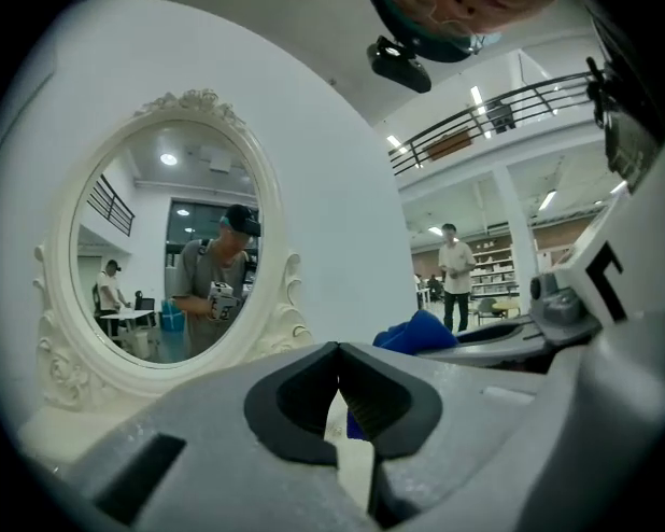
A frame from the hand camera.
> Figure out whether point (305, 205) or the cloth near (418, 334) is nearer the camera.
the cloth near (418, 334)
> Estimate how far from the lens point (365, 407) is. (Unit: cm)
7.4 centimeters
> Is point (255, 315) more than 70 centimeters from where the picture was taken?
no
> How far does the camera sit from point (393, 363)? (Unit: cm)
7.4 centimeters
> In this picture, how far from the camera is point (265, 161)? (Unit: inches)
14.4 inches
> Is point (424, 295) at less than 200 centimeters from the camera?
no
